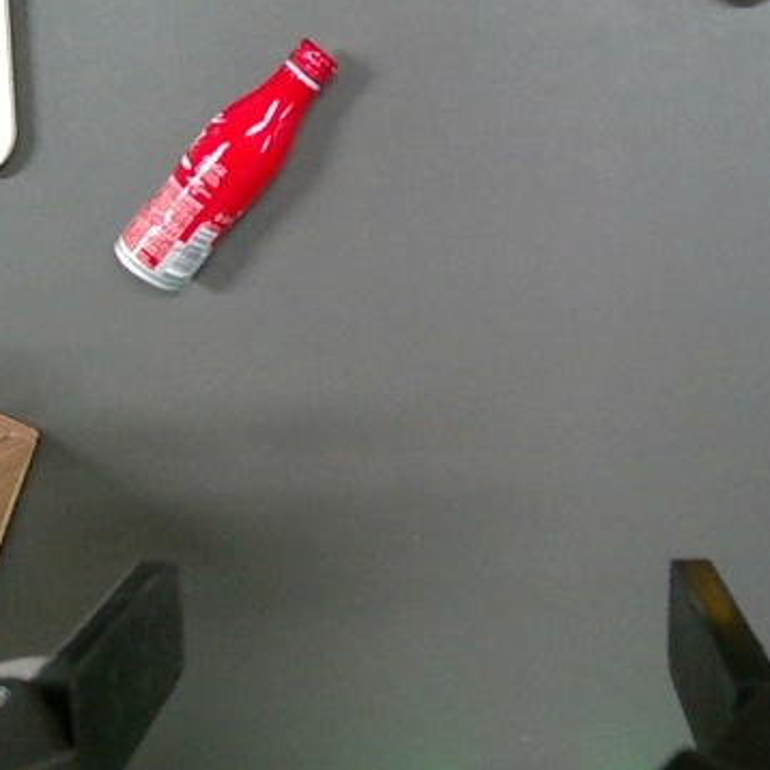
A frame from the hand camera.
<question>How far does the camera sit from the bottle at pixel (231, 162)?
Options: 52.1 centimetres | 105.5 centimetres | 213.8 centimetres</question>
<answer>52.1 centimetres</answer>
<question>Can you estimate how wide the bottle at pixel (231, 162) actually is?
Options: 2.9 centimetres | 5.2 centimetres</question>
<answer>5.2 centimetres</answer>
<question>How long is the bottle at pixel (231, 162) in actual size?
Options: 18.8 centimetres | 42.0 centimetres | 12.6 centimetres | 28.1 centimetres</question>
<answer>18.8 centimetres</answer>
